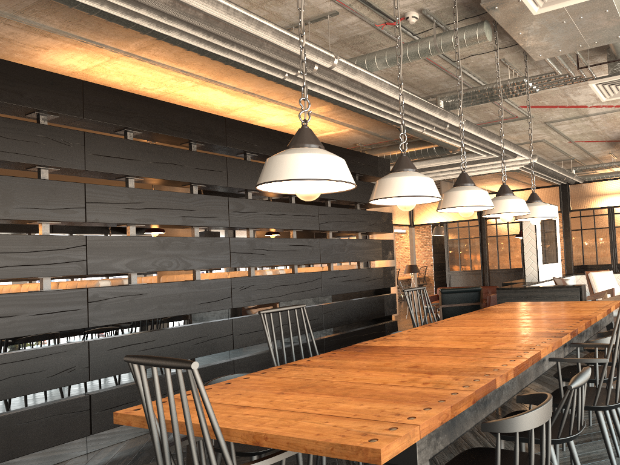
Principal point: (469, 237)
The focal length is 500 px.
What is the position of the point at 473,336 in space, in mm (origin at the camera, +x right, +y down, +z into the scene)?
(22, 593, 3024)

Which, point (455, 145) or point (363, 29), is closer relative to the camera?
point (363, 29)

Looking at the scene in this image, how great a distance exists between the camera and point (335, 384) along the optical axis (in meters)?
2.00

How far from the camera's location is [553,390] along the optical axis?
4.63 metres

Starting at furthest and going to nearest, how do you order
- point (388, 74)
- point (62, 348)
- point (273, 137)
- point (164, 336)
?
point (273, 137) → point (388, 74) → point (164, 336) → point (62, 348)

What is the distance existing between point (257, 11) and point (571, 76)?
2.69 meters

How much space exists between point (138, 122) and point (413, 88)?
254 centimetres

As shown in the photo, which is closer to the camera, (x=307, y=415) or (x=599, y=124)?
(x=307, y=415)

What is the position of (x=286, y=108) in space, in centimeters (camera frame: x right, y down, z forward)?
(-212, -149, 581)

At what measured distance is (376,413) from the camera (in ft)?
5.18

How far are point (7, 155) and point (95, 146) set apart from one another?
0.55 m

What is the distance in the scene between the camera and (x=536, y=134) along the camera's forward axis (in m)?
7.77

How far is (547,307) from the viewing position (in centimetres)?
436

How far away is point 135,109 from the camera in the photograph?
4.08m

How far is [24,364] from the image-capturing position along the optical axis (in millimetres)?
3320

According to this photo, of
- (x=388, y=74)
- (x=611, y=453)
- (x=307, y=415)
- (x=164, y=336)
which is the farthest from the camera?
(x=388, y=74)

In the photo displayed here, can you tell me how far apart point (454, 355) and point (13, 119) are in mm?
3382

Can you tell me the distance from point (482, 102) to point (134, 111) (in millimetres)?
3129

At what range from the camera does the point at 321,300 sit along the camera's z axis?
19.4ft

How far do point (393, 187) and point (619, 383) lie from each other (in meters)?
1.52

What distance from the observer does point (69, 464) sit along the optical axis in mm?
3469

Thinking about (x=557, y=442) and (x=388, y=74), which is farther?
(x=388, y=74)

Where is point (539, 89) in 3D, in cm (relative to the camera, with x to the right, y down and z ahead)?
(70, -148, 504)
